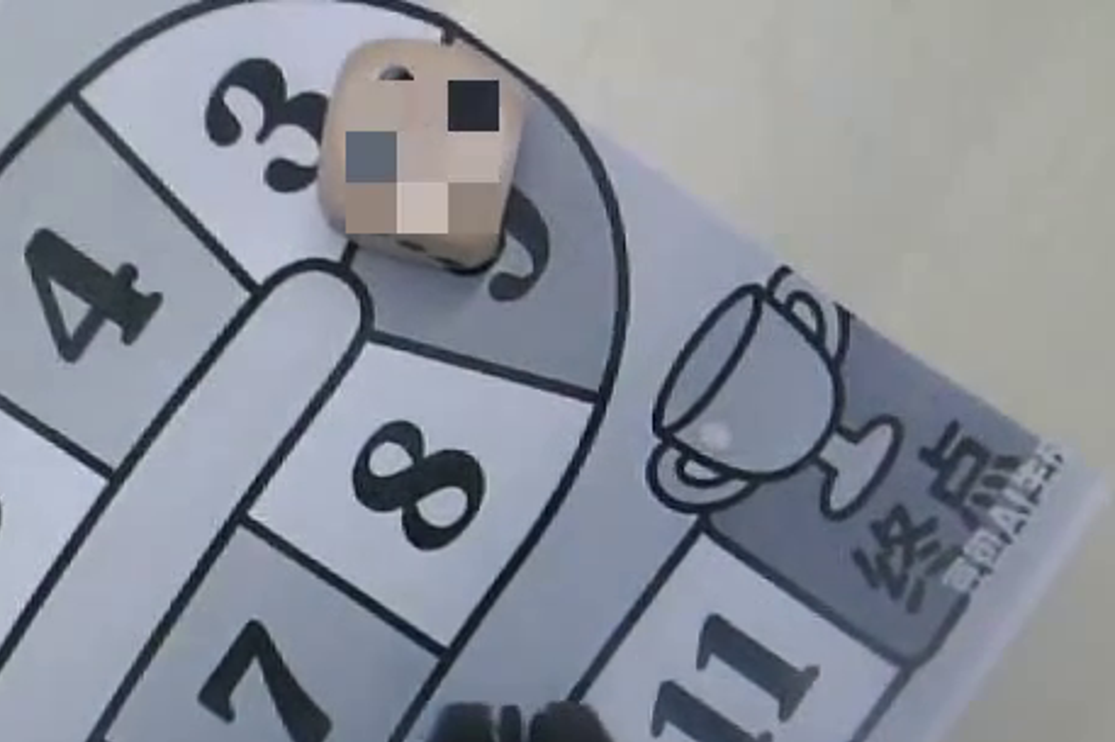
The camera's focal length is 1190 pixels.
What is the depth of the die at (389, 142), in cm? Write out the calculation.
Real size ≈ 3.0 cm
Edges: (322, 130), (513, 165)
Size in pixels = sqrt((513 - 322)^2 + (165 - 130)^2) = 194 px
Depth = focal length * real size / size in pixels = 1190 * 3.0 / 194 = 18.4 cm
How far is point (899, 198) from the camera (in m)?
0.22
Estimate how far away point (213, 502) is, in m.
0.21
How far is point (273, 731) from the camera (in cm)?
21.1
